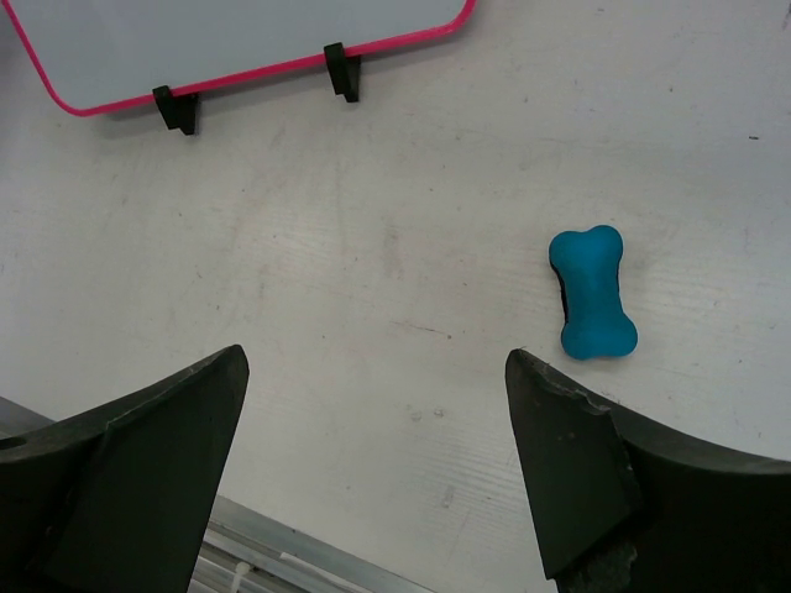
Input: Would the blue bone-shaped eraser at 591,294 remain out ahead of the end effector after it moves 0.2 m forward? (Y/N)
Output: N
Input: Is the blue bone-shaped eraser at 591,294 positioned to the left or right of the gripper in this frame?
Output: right
